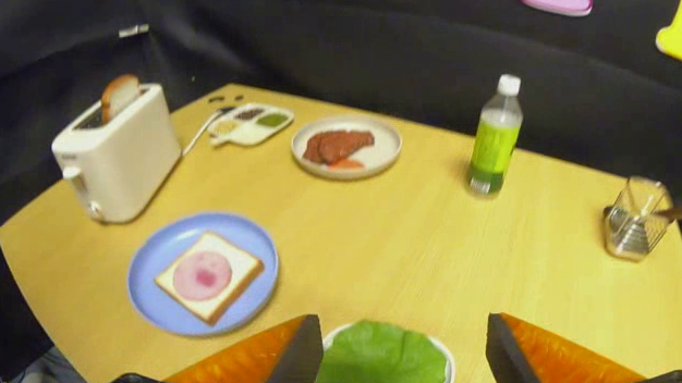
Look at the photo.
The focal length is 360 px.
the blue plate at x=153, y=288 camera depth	39.2 cm
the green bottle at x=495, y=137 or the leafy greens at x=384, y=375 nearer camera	the leafy greens
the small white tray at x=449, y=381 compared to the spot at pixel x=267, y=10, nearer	the small white tray at x=449, y=381
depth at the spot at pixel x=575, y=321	32.8 cm
